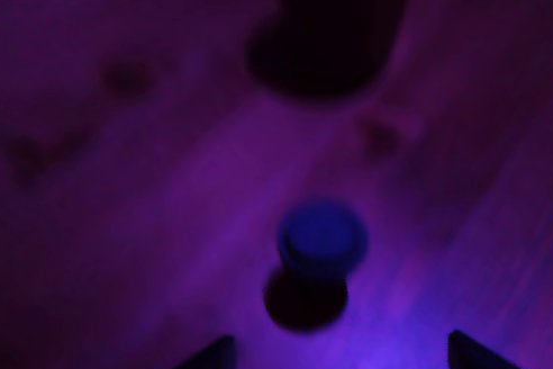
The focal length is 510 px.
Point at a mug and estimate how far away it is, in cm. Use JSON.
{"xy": [332, 19], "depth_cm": 26.9}
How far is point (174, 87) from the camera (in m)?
0.302
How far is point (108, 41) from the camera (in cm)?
32.2
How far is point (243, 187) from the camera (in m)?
0.264
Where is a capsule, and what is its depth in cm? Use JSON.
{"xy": [320, 239], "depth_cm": 19.9}
